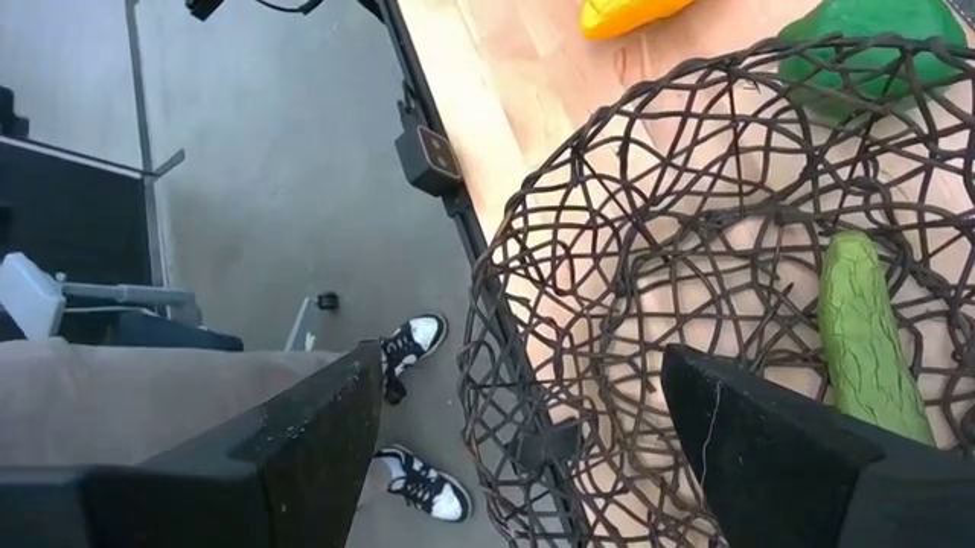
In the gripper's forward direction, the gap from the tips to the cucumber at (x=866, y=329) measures 13.5 cm.
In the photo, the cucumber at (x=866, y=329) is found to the right of the gripper.
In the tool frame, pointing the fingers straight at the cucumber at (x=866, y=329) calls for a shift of 19.0 cm to the right and 5.9 cm down.
